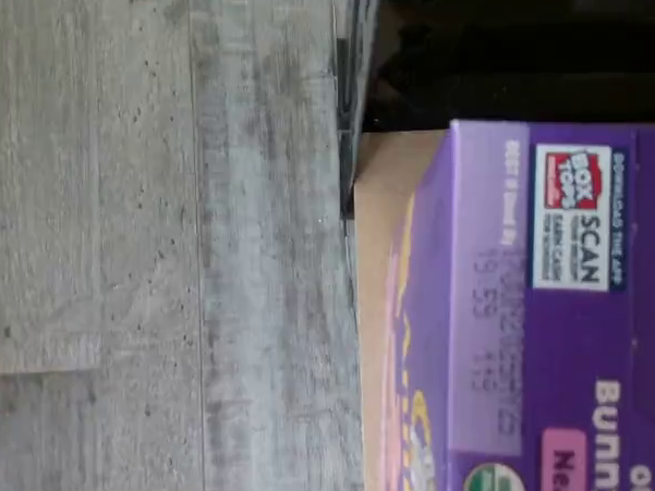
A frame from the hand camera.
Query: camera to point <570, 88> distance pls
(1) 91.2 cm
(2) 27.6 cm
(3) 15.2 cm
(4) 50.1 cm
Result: (2) 27.6 cm
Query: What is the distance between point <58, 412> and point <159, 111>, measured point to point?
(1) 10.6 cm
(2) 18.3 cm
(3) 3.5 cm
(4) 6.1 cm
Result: (2) 18.3 cm
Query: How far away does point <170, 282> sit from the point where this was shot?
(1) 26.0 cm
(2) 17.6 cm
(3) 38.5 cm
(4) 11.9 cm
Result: (3) 38.5 cm
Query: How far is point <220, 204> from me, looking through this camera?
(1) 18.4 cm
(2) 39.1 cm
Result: (2) 39.1 cm
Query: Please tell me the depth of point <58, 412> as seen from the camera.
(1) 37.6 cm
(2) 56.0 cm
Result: (1) 37.6 cm
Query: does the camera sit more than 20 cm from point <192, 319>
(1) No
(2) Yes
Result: (2) Yes
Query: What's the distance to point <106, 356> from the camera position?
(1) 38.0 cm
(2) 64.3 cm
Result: (1) 38.0 cm
